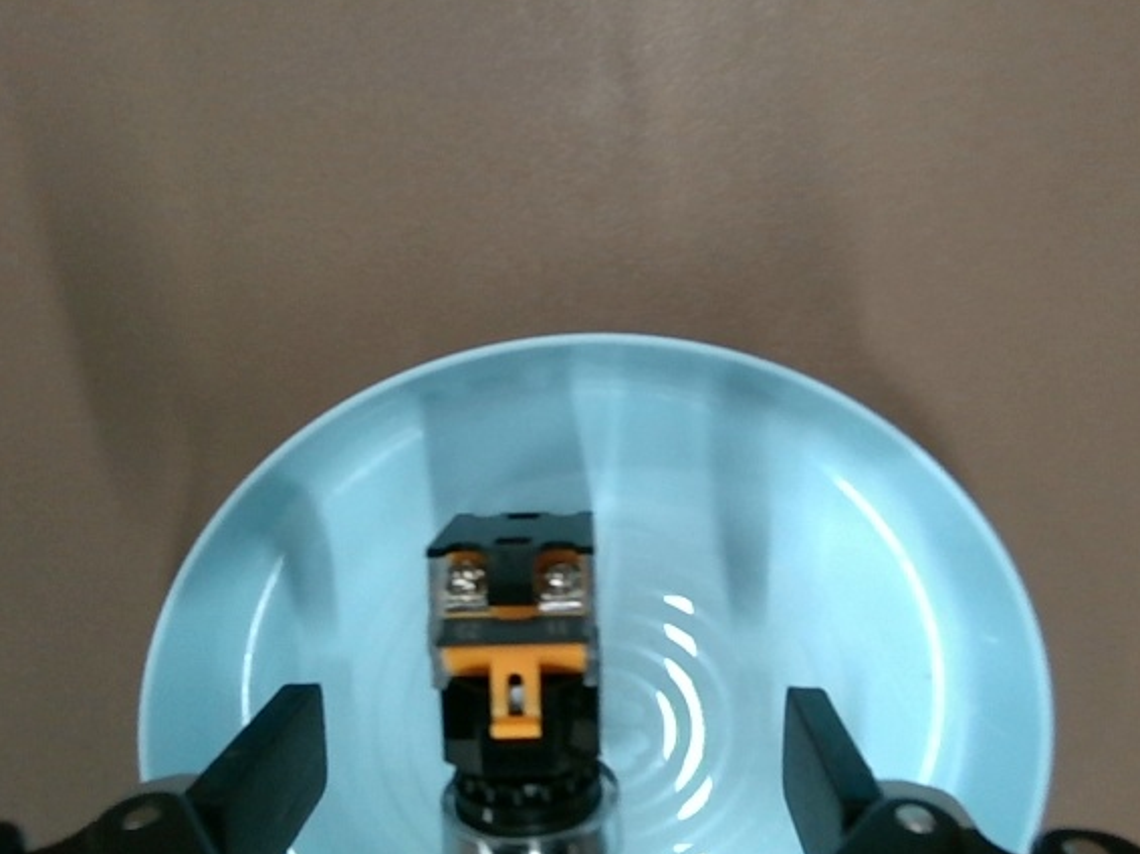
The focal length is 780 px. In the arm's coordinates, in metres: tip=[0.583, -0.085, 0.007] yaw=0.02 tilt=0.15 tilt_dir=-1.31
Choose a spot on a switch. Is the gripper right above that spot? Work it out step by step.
Switch: at (519, 699)
Spot straight below the gripper: (554, 730)
Gap right in the picture ≈ -0.006 m
Gap up in the picture ≈ 0.023 m
Picture right, in the arm's axes = (cos(yaw), sin(yaw)) = (cos(0.02), sin(0.02)) = (1.000, 0.020)
Picture up, in the arm's axes = (-sin(yaw), cos(yaw)) = (-0.020, 1.000)
Move = gap right × picture right + gap up × picture up = -0.006 × (1.000, 0.020) + 0.023 × (-0.020, 1.000) = (-0.006, 0.023) m
New position = tip + move = (0.583, -0.085) + (-0.006, 0.023) = (0.577, -0.062) m
Distance to move = √((-0.006)² + 0.023²) = 0.024 m
Lined up (within 0.02 m)? 0.024 ≥ 0.02, so no
